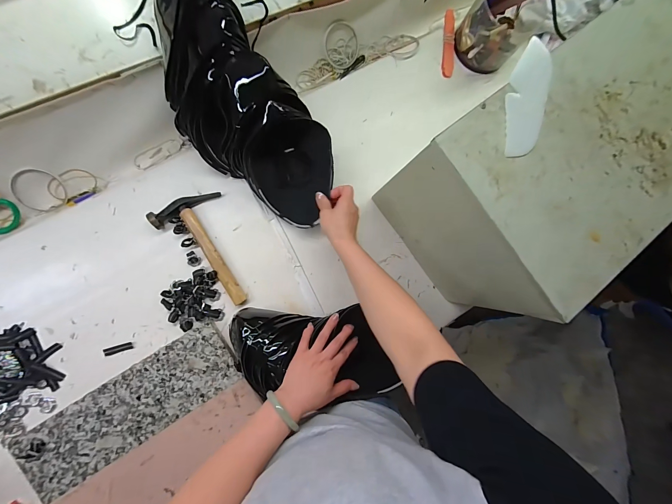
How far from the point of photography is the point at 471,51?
2.185ft

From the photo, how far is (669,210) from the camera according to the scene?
0.394 m

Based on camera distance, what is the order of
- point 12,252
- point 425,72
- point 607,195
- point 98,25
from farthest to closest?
point 425,72 → point 12,252 → point 98,25 → point 607,195

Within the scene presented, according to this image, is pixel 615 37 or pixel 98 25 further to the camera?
pixel 98 25

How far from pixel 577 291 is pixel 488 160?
0.681 ft

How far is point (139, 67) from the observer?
50.4 centimetres

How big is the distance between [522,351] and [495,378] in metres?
0.190

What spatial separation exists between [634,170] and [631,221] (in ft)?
0.232

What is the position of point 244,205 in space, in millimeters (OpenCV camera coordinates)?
(-191, -96, 596)

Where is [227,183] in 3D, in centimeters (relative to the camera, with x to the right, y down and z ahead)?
(-22.7, -14.3, 59.7)

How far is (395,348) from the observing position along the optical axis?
0.396m

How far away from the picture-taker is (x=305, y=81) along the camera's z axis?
674mm

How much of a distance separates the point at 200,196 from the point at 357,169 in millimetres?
339

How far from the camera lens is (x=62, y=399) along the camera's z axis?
1.731 feet

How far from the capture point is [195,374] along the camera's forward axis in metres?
0.540

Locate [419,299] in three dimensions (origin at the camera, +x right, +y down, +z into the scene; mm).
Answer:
(188, 108, 643)

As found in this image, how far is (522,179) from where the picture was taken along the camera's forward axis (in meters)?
0.373

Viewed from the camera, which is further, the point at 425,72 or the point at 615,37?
the point at 425,72

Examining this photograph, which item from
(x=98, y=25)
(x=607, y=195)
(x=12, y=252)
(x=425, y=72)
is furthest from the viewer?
(x=425, y=72)

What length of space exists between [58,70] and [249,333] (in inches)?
21.19

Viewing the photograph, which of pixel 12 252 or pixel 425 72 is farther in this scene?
pixel 425 72

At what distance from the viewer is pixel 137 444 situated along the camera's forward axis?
1.694ft

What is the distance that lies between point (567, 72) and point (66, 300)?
2.947ft
